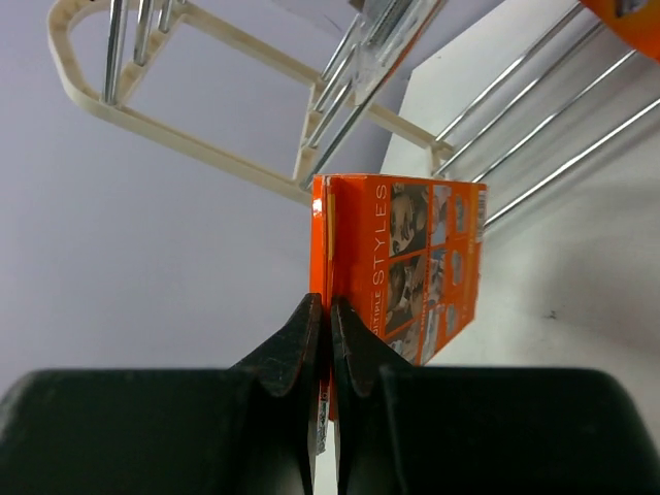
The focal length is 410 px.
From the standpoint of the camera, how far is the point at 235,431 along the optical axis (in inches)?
1.45

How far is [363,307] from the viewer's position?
0.141 meters

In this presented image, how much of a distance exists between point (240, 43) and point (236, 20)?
298 mm

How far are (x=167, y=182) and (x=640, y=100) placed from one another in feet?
1.875

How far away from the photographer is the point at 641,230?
26.6 centimetres

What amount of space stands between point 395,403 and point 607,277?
30.7cm

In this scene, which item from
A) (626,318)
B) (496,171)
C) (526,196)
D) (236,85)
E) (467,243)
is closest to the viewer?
(467,243)

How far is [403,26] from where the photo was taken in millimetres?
242

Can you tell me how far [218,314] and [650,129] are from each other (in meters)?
0.567

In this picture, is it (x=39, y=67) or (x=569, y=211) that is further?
(x=39, y=67)

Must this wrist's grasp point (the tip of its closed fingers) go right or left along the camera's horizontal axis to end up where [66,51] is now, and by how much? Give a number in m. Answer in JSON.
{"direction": "left", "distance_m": 0.197}

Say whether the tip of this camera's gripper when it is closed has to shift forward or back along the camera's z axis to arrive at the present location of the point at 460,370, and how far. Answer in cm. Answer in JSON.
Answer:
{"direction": "back", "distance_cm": 11.6}

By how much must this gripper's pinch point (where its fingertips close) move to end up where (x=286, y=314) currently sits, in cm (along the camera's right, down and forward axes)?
(-6.7, 9.4, 53.0)

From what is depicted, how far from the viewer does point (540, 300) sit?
0.318m

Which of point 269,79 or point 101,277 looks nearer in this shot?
point 101,277

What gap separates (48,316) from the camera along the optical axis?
54.9 centimetres

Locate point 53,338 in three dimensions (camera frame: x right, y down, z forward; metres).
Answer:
(-0.377, 0.127, 0.551)

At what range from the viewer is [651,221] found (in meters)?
0.264

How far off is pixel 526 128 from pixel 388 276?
0.333 meters

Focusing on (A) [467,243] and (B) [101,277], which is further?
(B) [101,277]

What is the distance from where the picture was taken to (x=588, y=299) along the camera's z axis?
283 mm

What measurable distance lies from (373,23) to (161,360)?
21.26 inches

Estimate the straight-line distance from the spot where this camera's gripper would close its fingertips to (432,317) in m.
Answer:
0.072

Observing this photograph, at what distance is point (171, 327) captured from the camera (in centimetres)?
61.1

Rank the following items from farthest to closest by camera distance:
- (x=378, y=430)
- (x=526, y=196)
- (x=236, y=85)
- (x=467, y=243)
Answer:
(x=236, y=85) → (x=526, y=196) → (x=467, y=243) → (x=378, y=430)

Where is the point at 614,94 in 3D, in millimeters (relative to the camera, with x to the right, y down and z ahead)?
(231, -123, 324)

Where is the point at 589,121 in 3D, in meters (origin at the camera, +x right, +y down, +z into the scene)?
(0.219, -0.105, 0.337)
